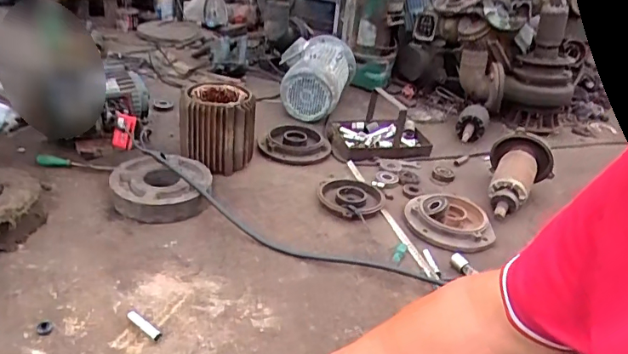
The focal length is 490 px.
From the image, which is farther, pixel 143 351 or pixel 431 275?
pixel 431 275

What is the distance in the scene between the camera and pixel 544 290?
0.36 metres

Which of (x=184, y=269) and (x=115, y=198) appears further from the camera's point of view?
(x=115, y=198)

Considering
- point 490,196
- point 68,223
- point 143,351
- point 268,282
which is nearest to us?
point 143,351

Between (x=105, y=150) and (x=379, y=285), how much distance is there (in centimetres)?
83.4

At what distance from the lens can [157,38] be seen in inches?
79.93

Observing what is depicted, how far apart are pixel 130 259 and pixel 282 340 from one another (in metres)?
0.39

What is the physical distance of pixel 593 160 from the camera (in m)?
1.70

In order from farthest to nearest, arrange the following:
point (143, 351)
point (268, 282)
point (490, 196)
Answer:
point (490, 196) > point (268, 282) > point (143, 351)

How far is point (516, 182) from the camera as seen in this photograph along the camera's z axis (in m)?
1.29

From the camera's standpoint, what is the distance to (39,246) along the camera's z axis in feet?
3.53

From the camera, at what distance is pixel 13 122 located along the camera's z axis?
125.1 cm

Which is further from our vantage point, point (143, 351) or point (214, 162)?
point (214, 162)

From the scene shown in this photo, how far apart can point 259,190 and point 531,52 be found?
1.07m

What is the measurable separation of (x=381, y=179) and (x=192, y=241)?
544mm

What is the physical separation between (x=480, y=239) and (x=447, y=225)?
0.274ft

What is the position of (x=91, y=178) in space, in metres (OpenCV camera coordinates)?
(-0.598, 0.003, 1.316)

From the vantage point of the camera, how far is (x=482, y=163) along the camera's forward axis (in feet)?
4.96

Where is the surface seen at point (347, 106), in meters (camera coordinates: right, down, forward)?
(0.114, -0.239, 1.665)

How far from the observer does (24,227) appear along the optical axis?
3.516ft

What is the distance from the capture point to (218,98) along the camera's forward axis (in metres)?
1.34

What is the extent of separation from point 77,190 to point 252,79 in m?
0.71

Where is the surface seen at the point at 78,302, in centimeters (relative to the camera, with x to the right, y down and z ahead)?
(-45.2, 24.1, 94.1)
